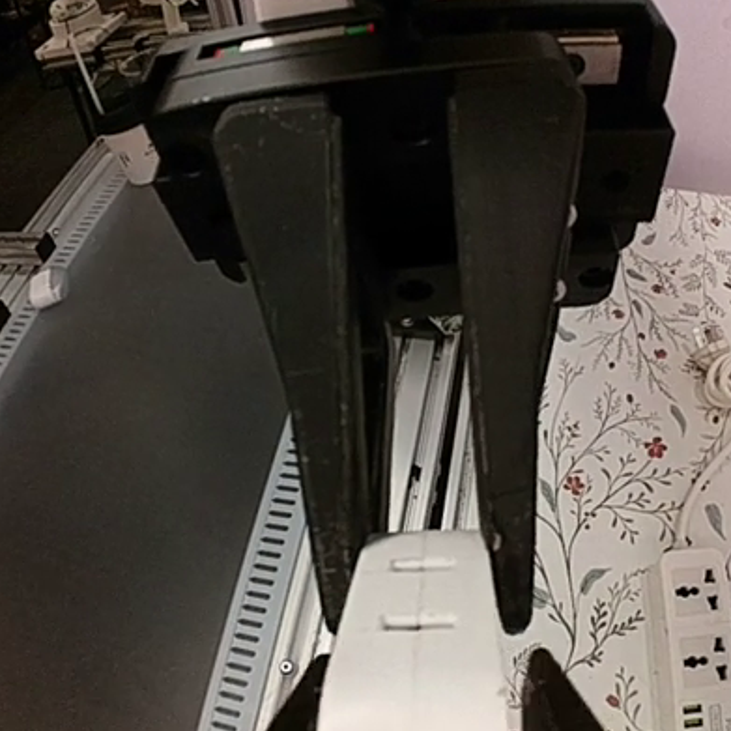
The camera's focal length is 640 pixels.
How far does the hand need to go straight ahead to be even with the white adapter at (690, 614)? Looks like 20.3cm.
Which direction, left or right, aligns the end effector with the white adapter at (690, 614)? I'm going with right.
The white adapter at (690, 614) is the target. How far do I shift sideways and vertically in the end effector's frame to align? Move the gripper 17.9cm to the right and 22.9cm down.
